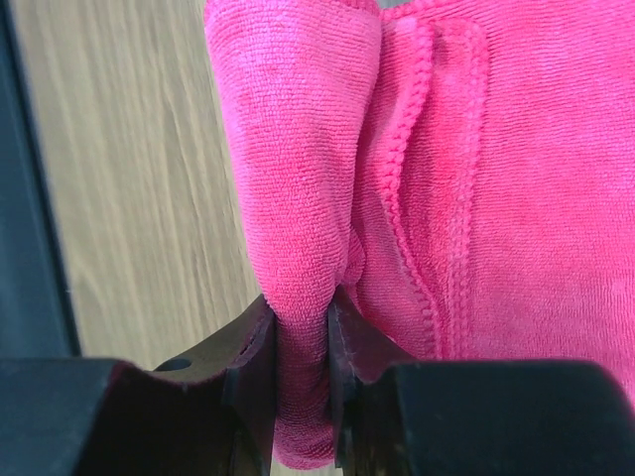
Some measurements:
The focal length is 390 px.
Give the depth of the surface at (466, 265) relative to the camera. Use mm. Answer: 133 mm, roughly.
How far off is the surface at (52, 111) from whoever took this picture? Use mm. Answer: The surface at (52, 111) sits about 231 mm away.
Looking at this photo, what's the depth of the surface at (311, 226)? Use mm. Answer: It's 109 mm away.
Determine whether the surface at (201, 119) or the surface at (306, 212) is closer to the camera. Answer: The surface at (306, 212) sits closer.
From this vantage point, how far off is the surface at (589, 443)? Use mm. Answer: Maybe 30 mm.
How far into the scene is the surface at (111, 224), counting from the camera? Use mm. Answer: Looks like 223 mm.
Any idea how far the surface at (52, 111) is from the surface at (589, 443)? Use mm. Answer: Just about 285 mm.
